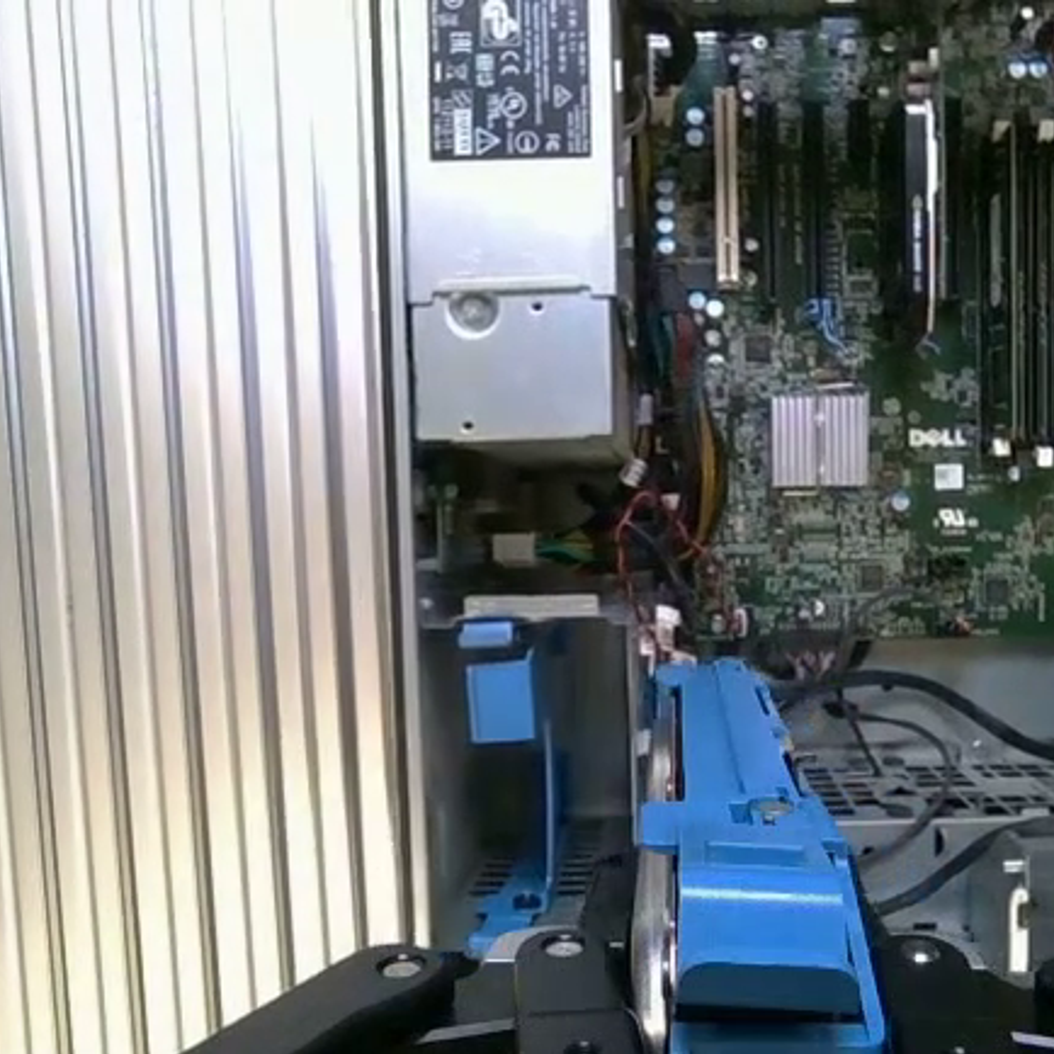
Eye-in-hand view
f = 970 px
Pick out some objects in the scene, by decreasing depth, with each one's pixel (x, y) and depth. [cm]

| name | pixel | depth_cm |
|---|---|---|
| black cable | [853, 630] | 45.4 |
| black cable | [659, 550] | 38.1 |
| blue plastic drive bracket | [506, 661] | 31.9 |
| silver power supply | [516, 163] | 30.0 |

